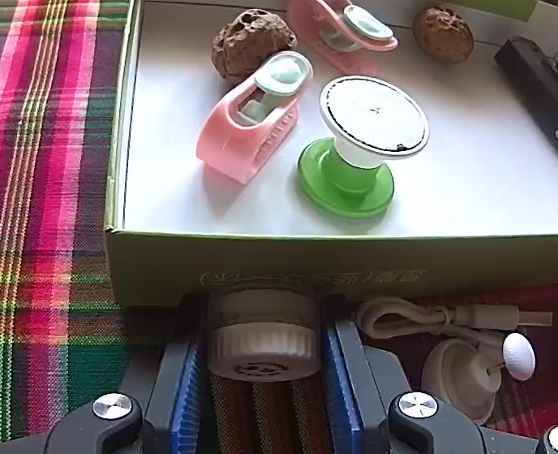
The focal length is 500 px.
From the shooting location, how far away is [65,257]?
13.1 centimetres

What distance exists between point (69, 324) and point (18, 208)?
0.135ft

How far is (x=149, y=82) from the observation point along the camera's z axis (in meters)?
0.171

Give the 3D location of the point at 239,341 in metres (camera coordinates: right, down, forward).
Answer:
(-0.008, 0.025, 0.106)

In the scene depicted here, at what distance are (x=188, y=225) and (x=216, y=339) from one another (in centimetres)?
4.2

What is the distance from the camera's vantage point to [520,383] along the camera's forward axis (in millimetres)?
140

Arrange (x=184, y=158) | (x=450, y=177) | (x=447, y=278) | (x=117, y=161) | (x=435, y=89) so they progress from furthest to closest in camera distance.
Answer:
(x=435, y=89) → (x=450, y=177) → (x=184, y=158) → (x=447, y=278) → (x=117, y=161)

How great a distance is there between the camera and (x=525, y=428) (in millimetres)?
132

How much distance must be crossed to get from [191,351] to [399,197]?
3.78 inches

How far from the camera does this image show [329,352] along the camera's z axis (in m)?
0.103

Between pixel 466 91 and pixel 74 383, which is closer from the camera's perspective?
pixel 74 383

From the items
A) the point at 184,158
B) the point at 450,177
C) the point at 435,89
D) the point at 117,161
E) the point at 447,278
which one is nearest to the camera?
the point at 117,161

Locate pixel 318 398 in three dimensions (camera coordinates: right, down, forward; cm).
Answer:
(1.0, 4.5, 12.6)

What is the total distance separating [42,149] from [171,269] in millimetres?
74

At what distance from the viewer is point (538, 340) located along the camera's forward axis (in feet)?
0.491

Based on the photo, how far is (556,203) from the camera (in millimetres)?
187

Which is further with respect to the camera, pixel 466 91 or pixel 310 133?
pixel 466 91

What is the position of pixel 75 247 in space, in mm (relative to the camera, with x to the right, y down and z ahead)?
(-58, 6, 133)

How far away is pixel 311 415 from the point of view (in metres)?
0.123

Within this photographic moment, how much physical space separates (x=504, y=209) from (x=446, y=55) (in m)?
0.078

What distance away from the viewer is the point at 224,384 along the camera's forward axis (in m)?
0.123

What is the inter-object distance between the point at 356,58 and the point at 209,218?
4.09 inches

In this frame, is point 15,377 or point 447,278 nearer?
point 15,377
